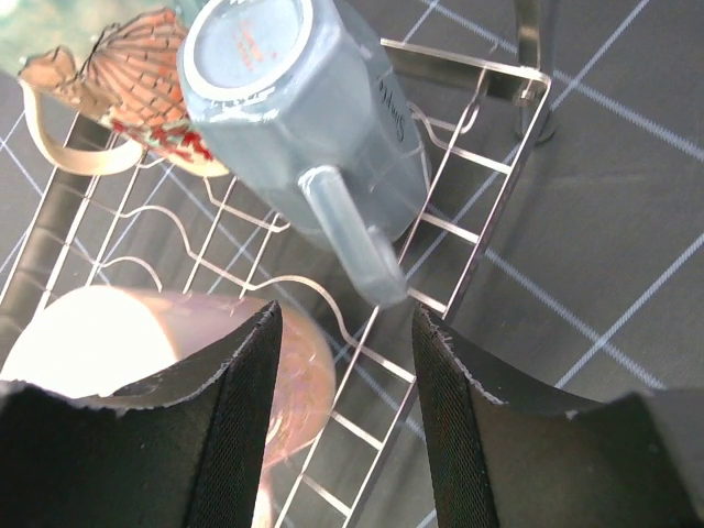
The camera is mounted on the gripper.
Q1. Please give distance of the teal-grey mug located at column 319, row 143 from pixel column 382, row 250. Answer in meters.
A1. 0.051

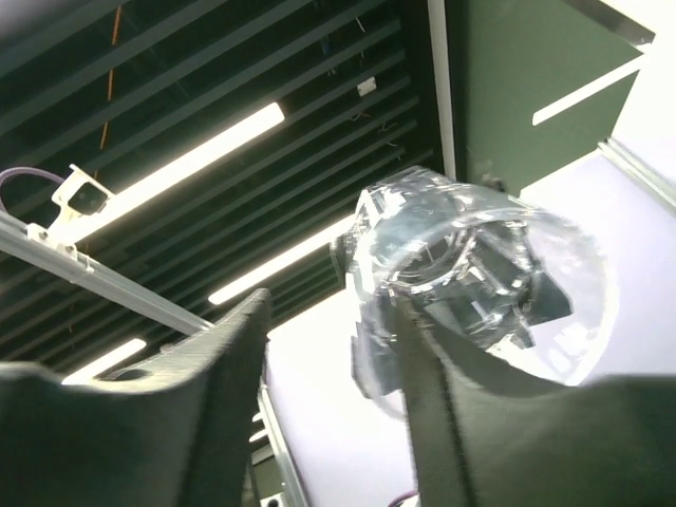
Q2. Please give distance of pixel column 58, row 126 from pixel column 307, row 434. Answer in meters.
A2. 1.427

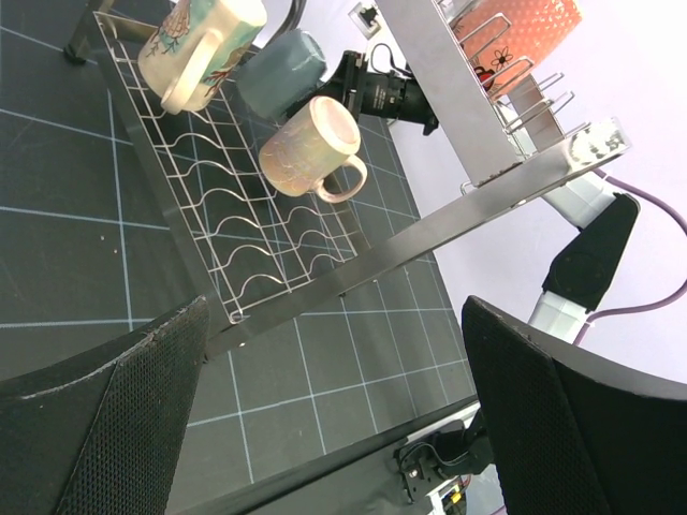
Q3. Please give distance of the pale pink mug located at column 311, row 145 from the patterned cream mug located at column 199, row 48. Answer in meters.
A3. 0.156

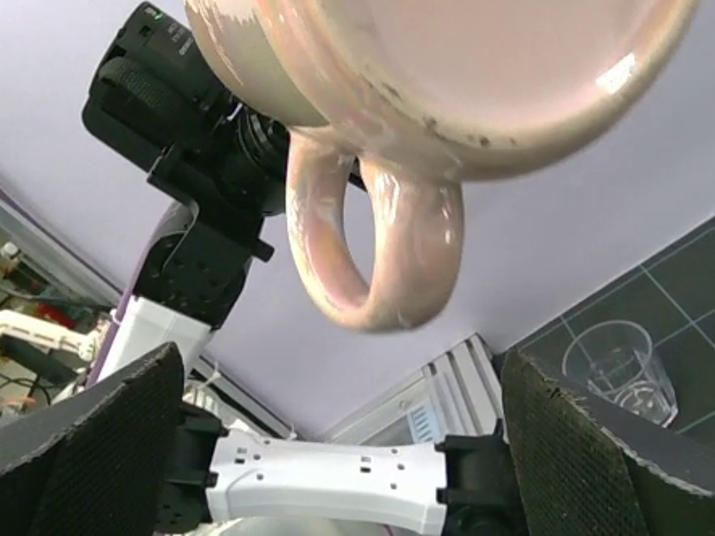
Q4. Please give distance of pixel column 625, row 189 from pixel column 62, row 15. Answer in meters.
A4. 0.633

